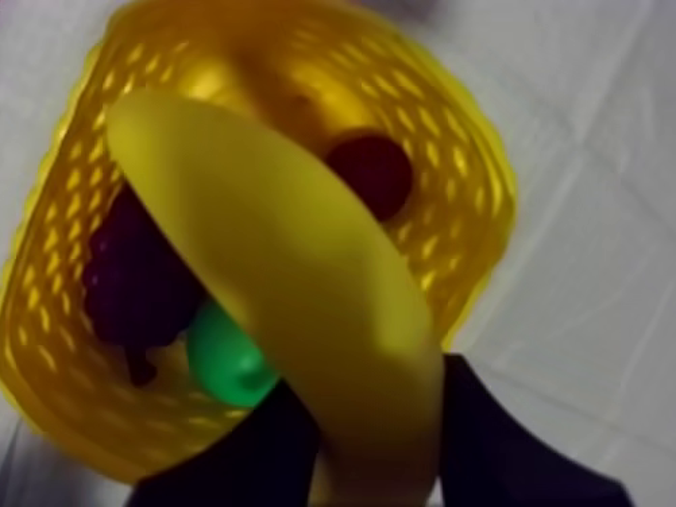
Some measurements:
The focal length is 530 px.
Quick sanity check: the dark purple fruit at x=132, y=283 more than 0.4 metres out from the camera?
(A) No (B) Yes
(A) No

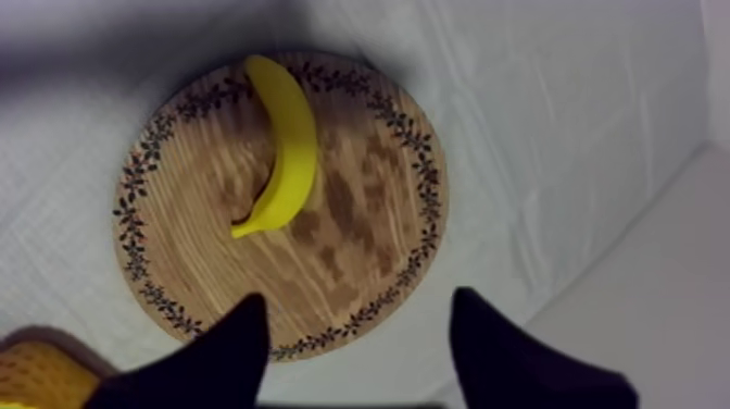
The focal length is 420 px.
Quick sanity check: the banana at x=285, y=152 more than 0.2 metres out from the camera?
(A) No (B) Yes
(B) Yes

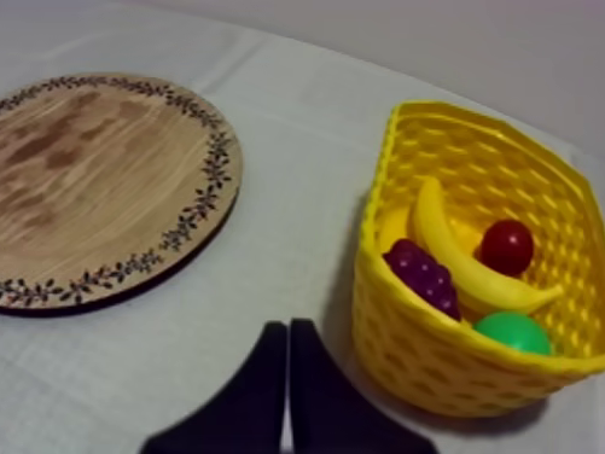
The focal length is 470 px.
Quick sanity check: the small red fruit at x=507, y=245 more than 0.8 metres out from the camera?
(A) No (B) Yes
(A) No

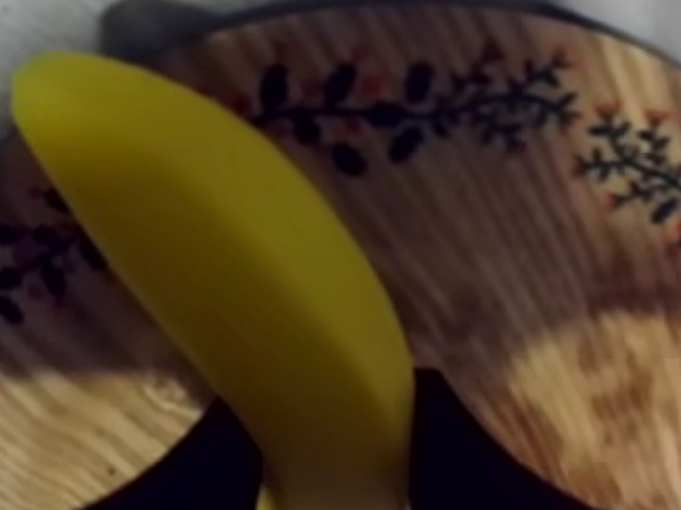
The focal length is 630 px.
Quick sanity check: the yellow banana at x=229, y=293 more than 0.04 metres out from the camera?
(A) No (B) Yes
(B) Yes

